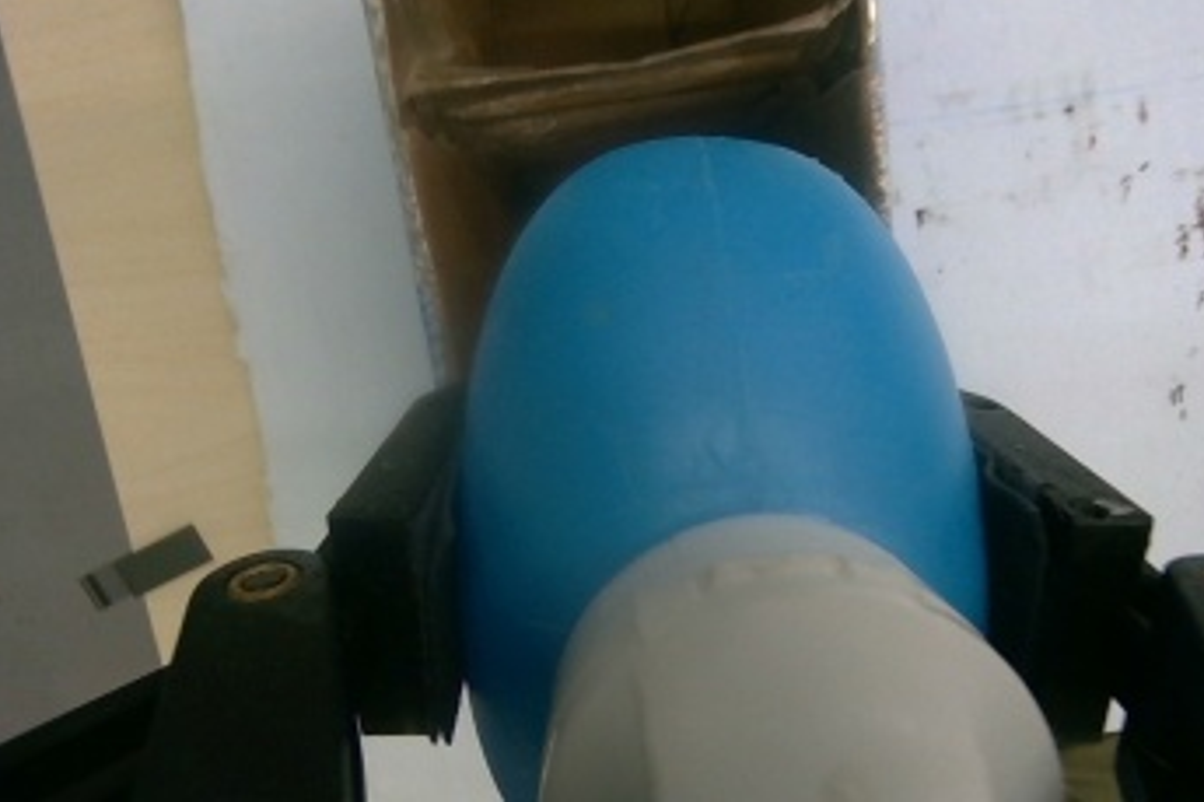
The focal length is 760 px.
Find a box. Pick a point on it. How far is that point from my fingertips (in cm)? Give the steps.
Where the fingertips would meet: pixel (696, 426), depth ~ 11.2 cm
Box: pixel (694, 75), depth ~ 18.2 cm
Ahead = object depth - fingertip depth = 18.2 - 11.2 = 7.0 cm
Right of the fingertips ~ 0.6 cm
Down from the fingertips ~ -8.0 cm
Total distance = sqrt(ahead**2 + right**2 + down**2) = sqrt(7.0**2 + 0.6**2 + (-8.0)**2) = 10.6 cm
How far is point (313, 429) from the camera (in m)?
0.34
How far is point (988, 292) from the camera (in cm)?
33.2
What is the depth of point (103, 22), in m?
0.32
